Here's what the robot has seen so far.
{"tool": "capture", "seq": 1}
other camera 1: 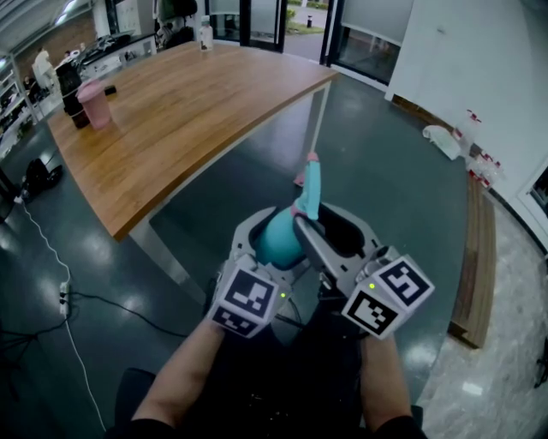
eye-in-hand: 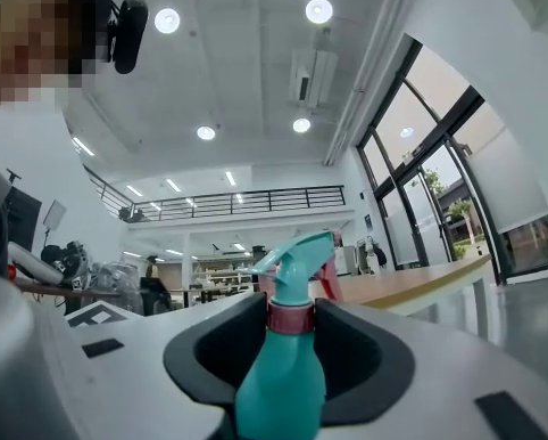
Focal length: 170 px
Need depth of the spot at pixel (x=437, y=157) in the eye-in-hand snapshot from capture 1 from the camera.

It's roughly 2.11 m from the lens.

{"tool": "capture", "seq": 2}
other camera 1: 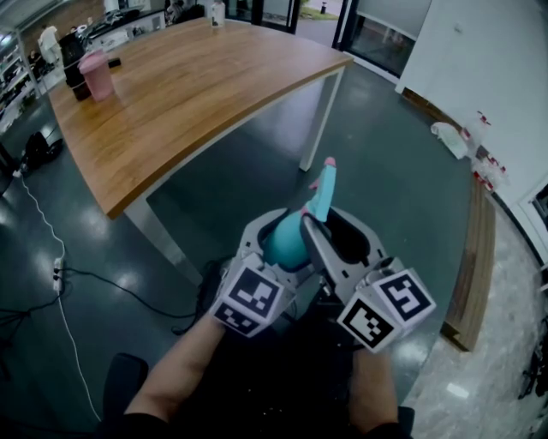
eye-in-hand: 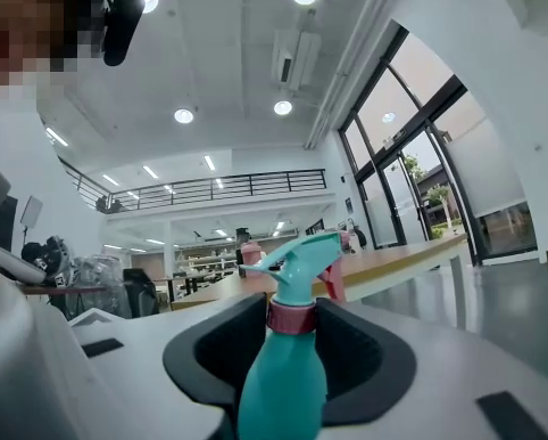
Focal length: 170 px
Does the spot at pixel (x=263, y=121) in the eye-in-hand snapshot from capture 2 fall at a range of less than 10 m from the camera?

Yep

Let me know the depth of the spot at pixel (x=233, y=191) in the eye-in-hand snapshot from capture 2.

I'd say 4.98 m.

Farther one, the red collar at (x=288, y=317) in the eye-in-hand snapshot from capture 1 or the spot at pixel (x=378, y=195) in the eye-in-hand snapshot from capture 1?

It would be the spot at pixel (x=378, y=195) in the eye-in-hand snapshot from capture 1.

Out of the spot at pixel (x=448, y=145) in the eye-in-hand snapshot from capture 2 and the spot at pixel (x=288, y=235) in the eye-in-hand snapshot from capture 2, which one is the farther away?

The spot at pixel (x=288, y=235) in the eye-in-hand snapshot from capture 2, I'd say.

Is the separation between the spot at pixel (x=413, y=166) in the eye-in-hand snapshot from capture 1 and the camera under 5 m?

Yep

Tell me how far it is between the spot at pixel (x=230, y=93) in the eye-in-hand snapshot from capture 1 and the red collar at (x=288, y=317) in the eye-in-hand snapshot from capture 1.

Close to 4.46 m.

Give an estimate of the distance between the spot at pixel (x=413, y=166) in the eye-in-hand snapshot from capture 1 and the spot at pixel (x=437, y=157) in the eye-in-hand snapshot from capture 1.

About 0.54 m, straight-line.

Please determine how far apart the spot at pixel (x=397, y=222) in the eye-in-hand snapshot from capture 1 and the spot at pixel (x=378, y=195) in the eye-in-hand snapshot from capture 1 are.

I'd say 0.84 m.

